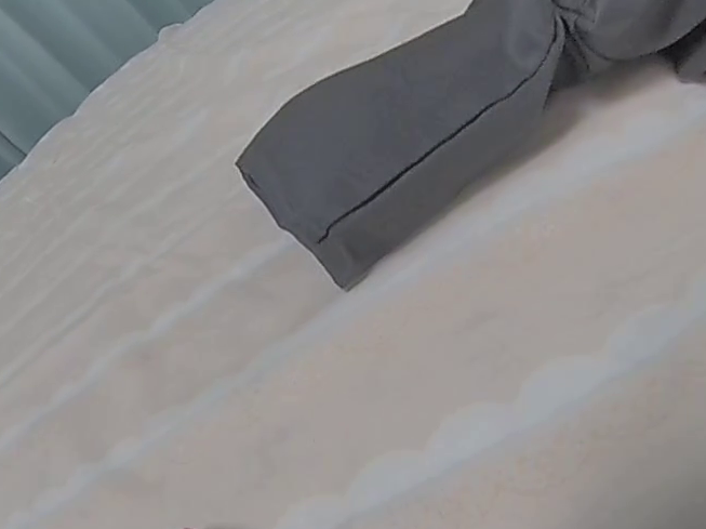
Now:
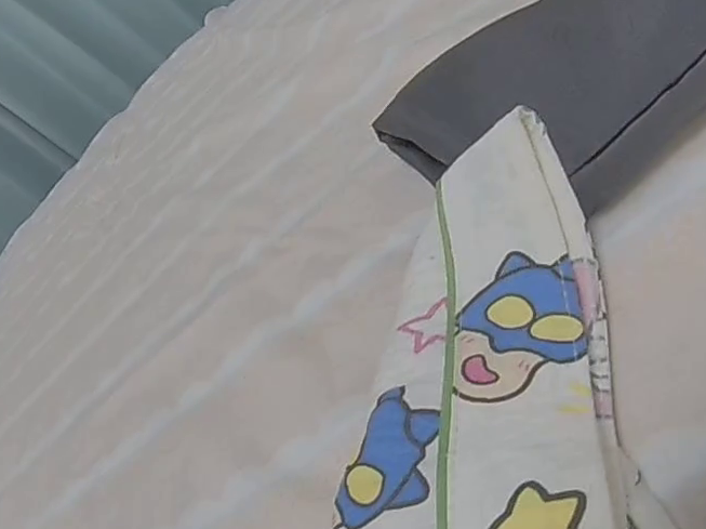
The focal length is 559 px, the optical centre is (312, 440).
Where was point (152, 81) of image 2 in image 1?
[102, 90]
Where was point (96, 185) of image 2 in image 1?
[33, 187]
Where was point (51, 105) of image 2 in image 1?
[9, 102]
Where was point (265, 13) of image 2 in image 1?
[206, 38]
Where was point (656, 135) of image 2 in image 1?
[438, 190]
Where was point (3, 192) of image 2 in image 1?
out of view
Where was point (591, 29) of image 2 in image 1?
[400, 91]
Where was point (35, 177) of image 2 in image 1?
out of view
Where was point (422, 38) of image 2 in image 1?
[311, 82]
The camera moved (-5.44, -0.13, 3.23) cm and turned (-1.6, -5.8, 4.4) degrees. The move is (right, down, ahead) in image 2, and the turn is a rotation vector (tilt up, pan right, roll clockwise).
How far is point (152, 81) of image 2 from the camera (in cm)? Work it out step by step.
Same point in image 1: (102, 90)
Lens distortion: too large to triangulate
Depth by eye ≈ 79.4 cm
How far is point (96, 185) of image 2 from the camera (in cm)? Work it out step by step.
Same point in image 1: (33, 187)
Lens distortion: too large to triangulate
Depth by eye ≈ 68.5 cm
